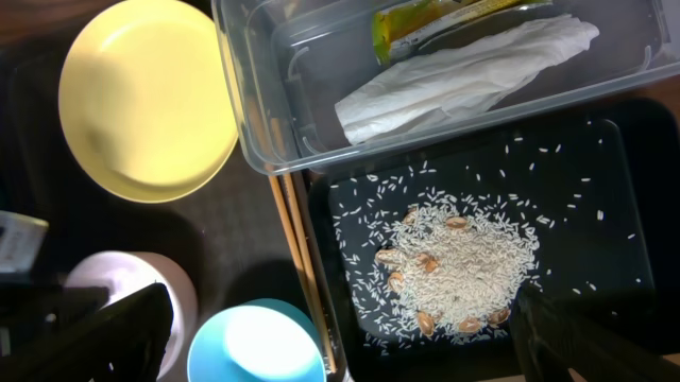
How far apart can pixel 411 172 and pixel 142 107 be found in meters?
0.265

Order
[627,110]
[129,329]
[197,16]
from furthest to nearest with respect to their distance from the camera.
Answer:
[197,16] > [627,110] > [129,329]

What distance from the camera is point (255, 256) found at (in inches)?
12.88

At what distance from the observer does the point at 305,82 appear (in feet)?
1.012

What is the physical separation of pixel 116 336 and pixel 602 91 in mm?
304

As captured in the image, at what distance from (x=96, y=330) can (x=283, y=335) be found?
0.278 metres

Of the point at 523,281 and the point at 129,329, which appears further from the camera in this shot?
the point at 523,281

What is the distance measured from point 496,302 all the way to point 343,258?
13.7cm

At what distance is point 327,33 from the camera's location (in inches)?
11.90

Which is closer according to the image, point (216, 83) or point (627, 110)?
point (627, 110)

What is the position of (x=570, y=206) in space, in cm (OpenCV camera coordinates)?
(19.4, 1.4, 28.4)

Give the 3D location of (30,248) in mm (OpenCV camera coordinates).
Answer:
(-237, 46, 264)

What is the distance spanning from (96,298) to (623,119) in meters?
0.482

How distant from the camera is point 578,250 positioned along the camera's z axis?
0.936 ft

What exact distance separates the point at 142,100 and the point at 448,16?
288mm

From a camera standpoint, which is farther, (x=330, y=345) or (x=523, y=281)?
(x=330, y=345)

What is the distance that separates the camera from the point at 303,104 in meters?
0.310

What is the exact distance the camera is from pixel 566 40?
252 mm

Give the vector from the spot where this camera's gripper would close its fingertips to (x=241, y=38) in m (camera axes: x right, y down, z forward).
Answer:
(-0.064, -0.136, 0.135)

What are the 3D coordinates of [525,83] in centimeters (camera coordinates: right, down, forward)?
(14.8, -8.3, 26.8)

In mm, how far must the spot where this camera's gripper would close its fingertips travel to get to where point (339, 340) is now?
220

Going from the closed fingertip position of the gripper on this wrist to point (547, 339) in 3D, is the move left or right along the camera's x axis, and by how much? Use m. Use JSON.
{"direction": "right", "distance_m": 0.049}

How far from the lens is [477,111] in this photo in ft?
0.893

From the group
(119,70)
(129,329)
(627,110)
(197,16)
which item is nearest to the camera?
(129,329)

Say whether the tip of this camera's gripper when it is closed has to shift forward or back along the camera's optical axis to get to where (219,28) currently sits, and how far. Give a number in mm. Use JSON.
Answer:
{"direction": "forward", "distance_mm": 118}

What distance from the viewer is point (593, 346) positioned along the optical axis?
0.065m

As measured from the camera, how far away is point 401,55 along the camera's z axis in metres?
0.283
